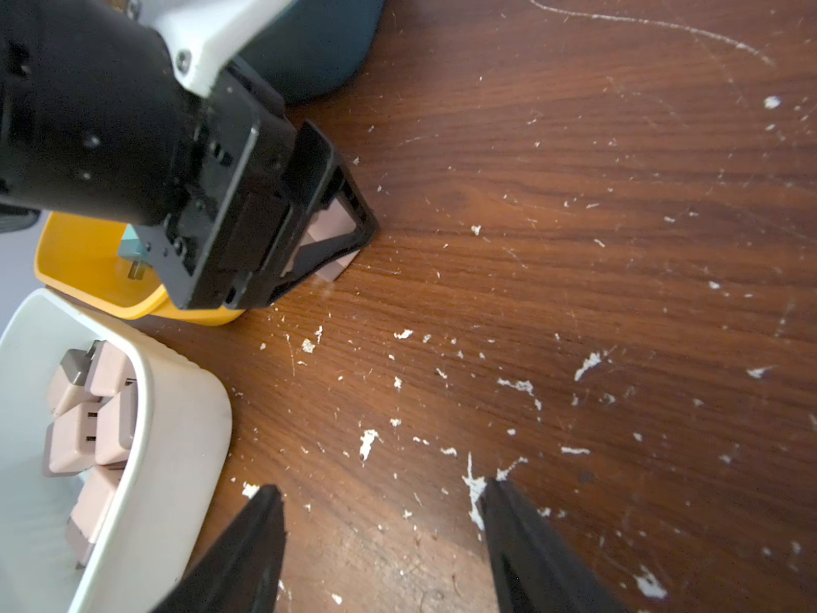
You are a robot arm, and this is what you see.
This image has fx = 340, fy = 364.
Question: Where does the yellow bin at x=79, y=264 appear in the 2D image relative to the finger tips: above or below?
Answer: above

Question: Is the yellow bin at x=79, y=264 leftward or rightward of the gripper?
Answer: left

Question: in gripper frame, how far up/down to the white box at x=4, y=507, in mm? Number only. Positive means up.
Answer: -158

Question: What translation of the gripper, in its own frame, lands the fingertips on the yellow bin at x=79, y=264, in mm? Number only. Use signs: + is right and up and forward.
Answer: [-280, -22, 243]

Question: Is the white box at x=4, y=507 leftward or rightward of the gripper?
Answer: left

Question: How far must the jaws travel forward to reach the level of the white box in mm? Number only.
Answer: 108

